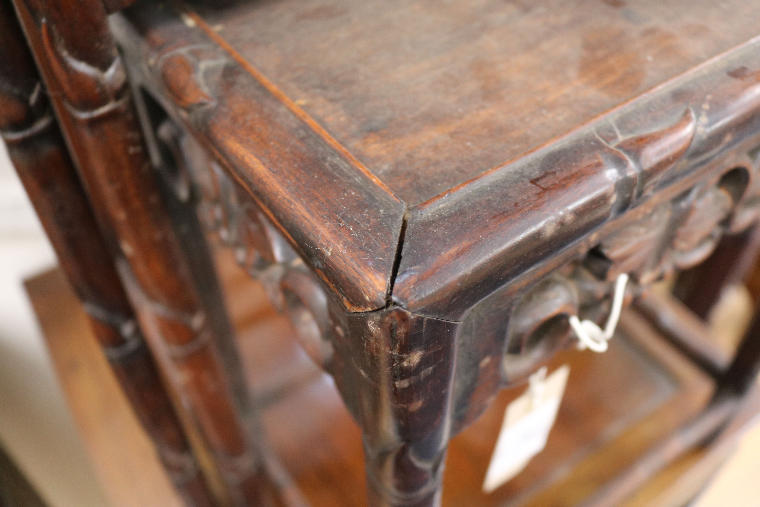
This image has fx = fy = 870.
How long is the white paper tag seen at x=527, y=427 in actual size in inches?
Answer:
1.9 in
